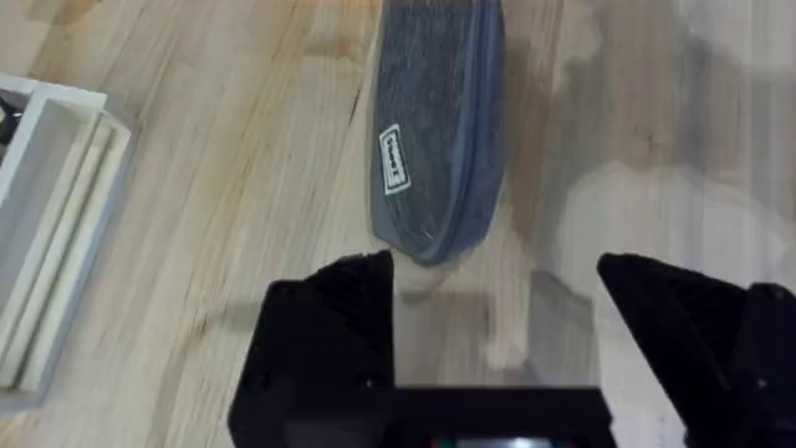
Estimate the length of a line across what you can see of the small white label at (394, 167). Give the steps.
Physical size ≈ 3.9 cm
Endpoints: (389, 126), (398, 192)
Apparent size = √((398 − 389)² + (192 − 126)²) = 67 px
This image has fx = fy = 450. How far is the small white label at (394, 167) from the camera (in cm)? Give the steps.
Distance = focal length × physical size / apparent size = 450 × 3.9 / 67 = 26.2 cm
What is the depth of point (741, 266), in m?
0.300
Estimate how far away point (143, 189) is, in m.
0.299
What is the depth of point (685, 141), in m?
0.322
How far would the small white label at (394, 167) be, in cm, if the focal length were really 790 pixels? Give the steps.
Distance = focal length × physical size / apparent size = 790 × 3.9 / 67 = 46.0 cm
